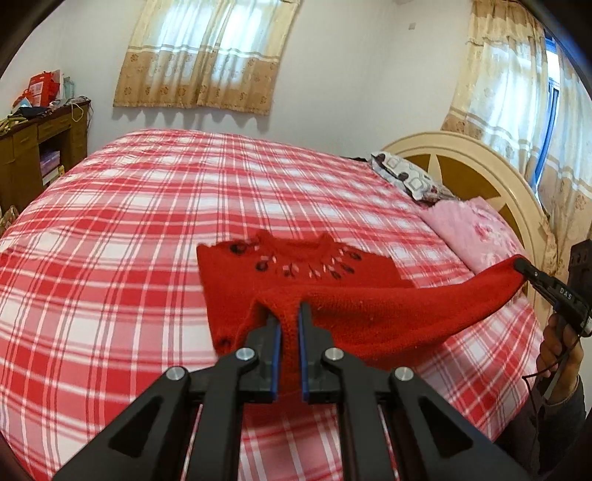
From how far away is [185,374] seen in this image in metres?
0.064

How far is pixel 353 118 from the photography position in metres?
2.041

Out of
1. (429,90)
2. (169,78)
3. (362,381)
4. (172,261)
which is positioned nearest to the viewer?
(362,381)

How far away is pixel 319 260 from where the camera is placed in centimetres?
44.0

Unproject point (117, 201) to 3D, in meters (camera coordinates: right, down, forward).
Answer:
(-0.395, -0.117, 0.400)

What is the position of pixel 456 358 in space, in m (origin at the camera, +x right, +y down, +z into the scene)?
(0.313, 0.199, 0.303)

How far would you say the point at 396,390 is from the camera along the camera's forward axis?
5.8cm

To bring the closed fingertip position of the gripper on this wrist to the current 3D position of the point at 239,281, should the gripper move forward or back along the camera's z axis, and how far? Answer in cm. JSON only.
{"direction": "forward", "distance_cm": 19.0}

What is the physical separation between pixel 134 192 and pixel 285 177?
0.511 m

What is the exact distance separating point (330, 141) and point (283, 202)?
1.936 metres

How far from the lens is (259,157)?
0.906m

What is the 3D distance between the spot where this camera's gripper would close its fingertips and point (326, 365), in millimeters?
59

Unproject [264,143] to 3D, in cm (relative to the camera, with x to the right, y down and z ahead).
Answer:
(-14.1, -61.7, 118.0)

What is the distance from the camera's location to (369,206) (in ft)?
2.569

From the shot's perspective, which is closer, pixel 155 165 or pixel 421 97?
pixel 155 165

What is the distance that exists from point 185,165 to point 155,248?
1.384ft

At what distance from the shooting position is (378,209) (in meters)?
0.778

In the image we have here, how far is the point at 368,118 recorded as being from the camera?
1.932 meters

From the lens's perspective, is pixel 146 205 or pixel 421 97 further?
pixel 421 97

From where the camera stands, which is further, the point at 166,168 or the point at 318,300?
the point at 166,168

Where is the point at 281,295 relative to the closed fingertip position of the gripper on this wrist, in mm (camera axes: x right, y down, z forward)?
(-4, -11, -7)

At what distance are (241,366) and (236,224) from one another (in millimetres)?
407

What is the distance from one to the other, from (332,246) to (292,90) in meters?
1.974

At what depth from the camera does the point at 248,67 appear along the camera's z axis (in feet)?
4.814

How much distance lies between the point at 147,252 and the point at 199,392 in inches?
13.56

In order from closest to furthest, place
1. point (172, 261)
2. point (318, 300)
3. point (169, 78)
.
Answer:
1. point (318, 300)
2. point (172, 261)
3. point (169, 78)

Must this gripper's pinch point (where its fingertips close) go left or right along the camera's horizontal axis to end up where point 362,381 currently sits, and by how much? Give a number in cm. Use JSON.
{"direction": "right", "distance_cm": 2.4}
